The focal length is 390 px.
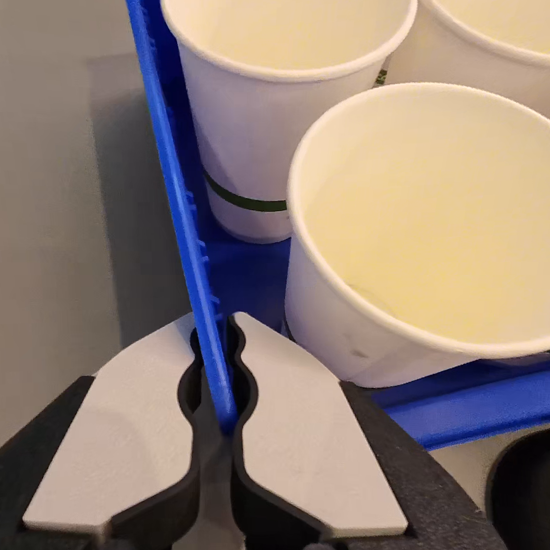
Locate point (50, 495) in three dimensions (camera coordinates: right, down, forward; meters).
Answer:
(-0.038, 0.038, 0.057)

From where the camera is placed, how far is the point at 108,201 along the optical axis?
0.24 m

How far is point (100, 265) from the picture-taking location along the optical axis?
0.721 feet

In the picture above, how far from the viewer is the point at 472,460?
191 mm

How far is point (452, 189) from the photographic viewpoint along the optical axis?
155 mm

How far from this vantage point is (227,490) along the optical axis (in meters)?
0.17

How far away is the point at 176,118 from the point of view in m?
0.27

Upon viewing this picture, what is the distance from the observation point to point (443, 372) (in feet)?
0.64

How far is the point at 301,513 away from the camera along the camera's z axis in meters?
0.06

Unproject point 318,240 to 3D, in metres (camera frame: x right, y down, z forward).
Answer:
(0.016, -0.011, 0.164)

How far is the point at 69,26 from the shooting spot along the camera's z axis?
32.6cm
